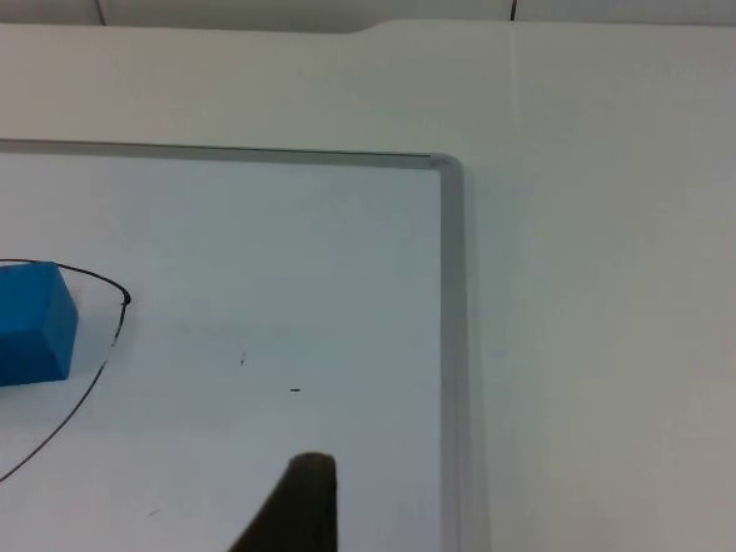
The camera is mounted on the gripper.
(1) For this image, is the camera closer to the surface at (312, 252) or not, when compared with the blue cube @ (18, 324)? Answer yes or no.
Solution: No.
(2) Find the depth of the surface at (397, 522). Give it in meters. No need to be exact.
Solution: 0.39
(3) ok so the surface at (578, 110) and the surface at (250, 268), which one is further away from the camera in this shot
Solution: surface at (578, 110)
(4) Which is further off, the surface at (376, 43) or the surface at (198, 366)?
Solution: surface at (376, 43)
(5) what depth is the surface at (651, 488) at
Give it in meters. No need to be exact.
Solution: 0.40
